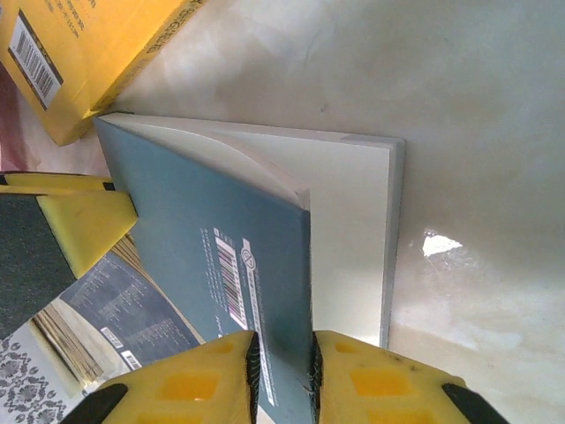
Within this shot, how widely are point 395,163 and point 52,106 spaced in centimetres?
17.8

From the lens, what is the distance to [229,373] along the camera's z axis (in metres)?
0.07

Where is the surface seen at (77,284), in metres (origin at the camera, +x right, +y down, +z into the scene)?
(-0.173, 0.058, 0.289)

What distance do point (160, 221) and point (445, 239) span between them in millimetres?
111

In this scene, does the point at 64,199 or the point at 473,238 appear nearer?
the point at 473,238

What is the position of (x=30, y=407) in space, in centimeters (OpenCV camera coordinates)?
(-48.5, 36.8, 66.1)

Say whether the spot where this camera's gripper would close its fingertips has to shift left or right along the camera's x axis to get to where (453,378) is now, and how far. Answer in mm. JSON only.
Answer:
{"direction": "right", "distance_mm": 32}

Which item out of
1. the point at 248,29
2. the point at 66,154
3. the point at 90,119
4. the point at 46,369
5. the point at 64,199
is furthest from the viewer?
the point at 46,369

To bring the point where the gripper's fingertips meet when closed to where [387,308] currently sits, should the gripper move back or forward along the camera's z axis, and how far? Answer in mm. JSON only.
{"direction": "forward", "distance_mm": 31}

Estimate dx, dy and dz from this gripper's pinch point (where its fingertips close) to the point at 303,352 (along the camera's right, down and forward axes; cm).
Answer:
(0.5, 0.2, 0.2)

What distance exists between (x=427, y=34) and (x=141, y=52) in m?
0.10

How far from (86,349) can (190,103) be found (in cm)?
47.9

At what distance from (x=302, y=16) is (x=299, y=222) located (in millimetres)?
60

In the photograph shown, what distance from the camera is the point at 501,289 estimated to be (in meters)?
0.10

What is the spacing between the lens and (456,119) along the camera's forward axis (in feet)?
0.28

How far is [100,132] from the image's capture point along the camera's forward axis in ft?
0.53

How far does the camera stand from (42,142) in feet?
0.80

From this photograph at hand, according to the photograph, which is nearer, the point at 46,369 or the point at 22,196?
the point at 22,196

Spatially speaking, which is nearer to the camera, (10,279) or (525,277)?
(525,277)

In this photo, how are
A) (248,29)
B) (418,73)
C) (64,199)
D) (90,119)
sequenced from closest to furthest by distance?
(418,73), (248,29), (64,199), (90,119)

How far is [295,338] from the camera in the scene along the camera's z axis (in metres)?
0.10

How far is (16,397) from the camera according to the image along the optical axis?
2.142 feet

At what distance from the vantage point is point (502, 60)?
0.245ft

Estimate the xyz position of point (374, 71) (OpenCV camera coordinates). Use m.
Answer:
(0.024, -0.038, 0.092)

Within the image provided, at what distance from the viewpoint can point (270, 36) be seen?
105 millimetres

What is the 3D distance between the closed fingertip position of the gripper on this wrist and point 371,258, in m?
0.04

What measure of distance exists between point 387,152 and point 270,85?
0.146ft
